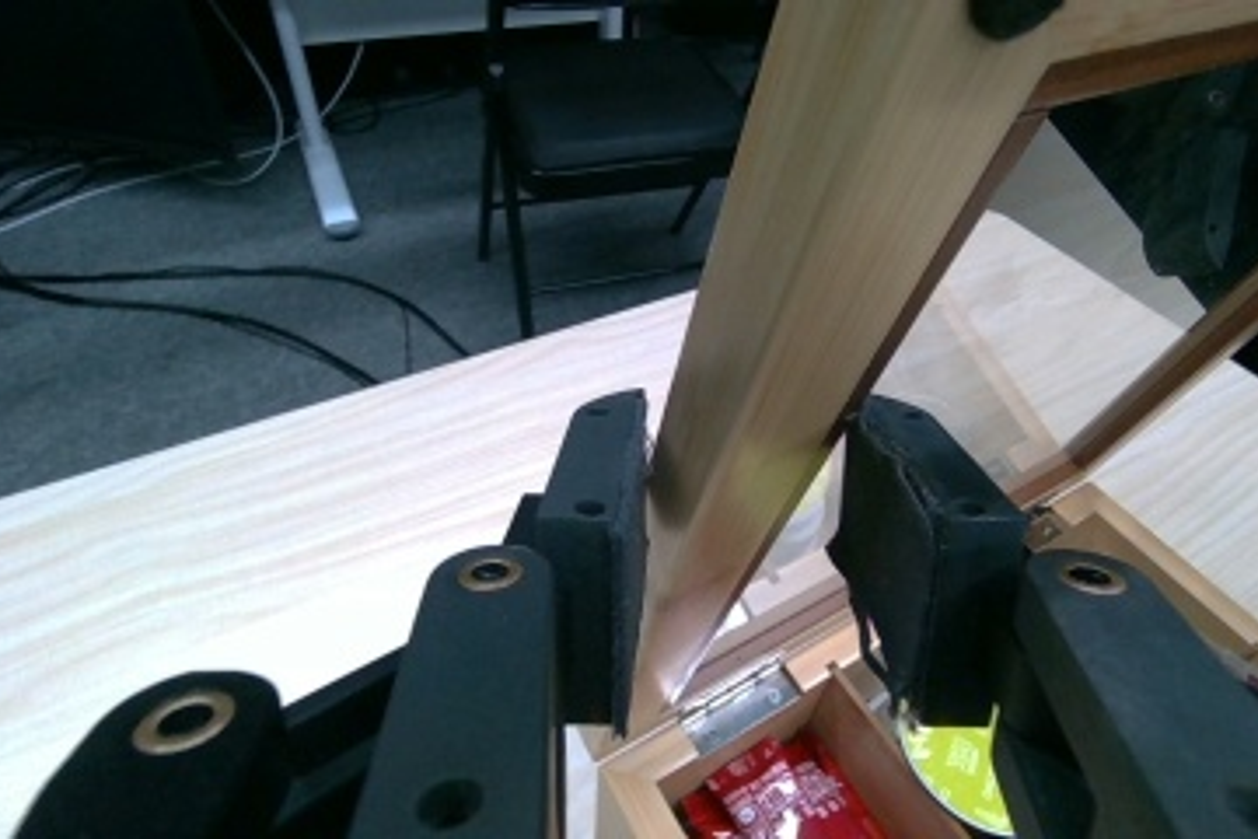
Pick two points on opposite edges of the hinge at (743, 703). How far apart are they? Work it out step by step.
Physical size: about 3.6 cm
Opposite edges: (688, 736), (788, 678)
Size in pixels = sqrt((788 - 688)^2 + (736 - 678)^2) = 116 px
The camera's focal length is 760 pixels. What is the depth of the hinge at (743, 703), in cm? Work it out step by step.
Distance from the camera = focal length * physical size / size in pixels = 760 * 3.6 / 116 = 23.6 cm
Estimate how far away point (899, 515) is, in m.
0.09
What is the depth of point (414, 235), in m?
1.61
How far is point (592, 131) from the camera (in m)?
1.10
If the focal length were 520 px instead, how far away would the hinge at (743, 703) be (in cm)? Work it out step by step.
Distance from the camera = focal length * physical size / size in pixels = 520 * 3.6 / 116 = 16.1 cm
